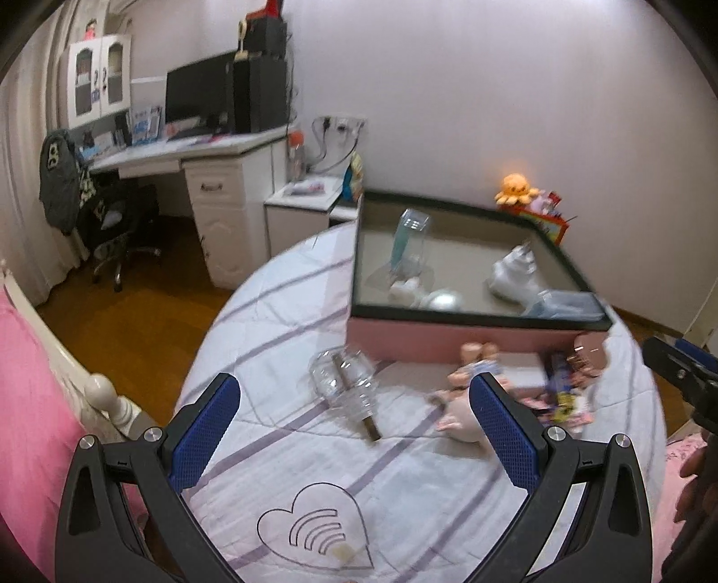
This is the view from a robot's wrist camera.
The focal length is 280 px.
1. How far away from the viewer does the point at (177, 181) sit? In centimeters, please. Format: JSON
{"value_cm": 156.6}
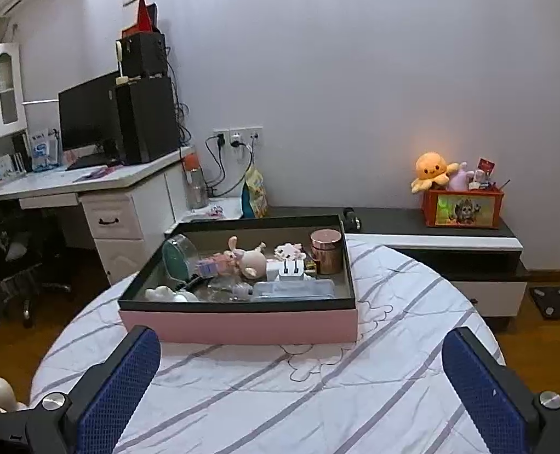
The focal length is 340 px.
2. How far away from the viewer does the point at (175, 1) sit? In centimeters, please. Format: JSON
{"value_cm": 134.8}
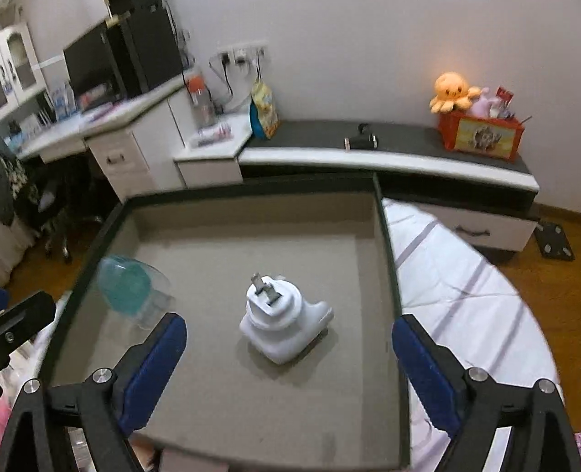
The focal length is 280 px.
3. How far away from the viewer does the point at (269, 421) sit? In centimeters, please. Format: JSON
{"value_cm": 16.5}
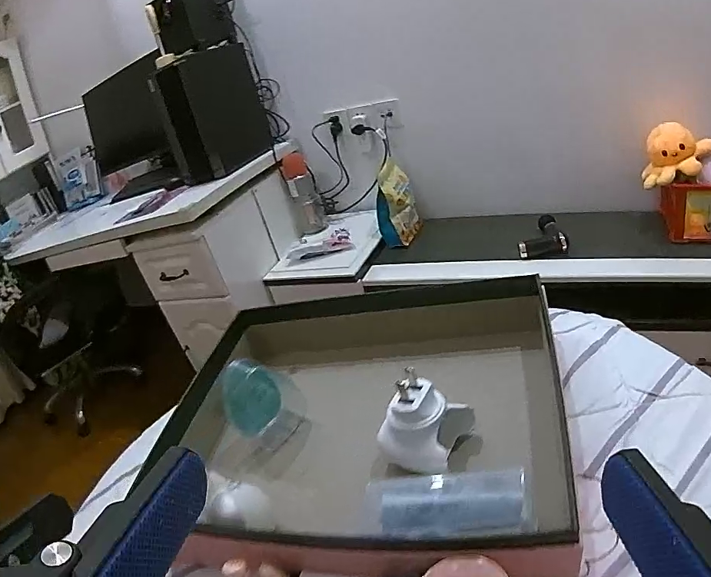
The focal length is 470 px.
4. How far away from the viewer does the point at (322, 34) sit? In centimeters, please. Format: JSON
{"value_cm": 127.4}
